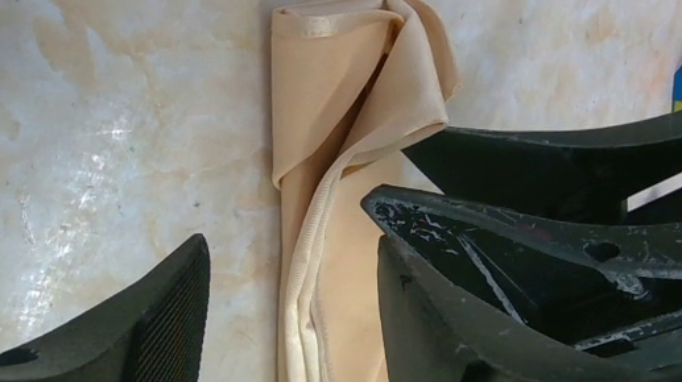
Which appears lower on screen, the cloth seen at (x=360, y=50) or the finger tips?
In the frame, the finger tips appear lower than the cloth seen at (x=360, y=50).
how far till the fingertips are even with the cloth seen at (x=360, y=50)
Looks like 11.3 cm.
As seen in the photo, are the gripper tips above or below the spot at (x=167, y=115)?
The gripper tips appear below the spot at (x=167, y=115) in the photo.
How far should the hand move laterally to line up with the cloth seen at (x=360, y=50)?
2.8 cm right to line up with the cloth seen at (x=360, y=50).
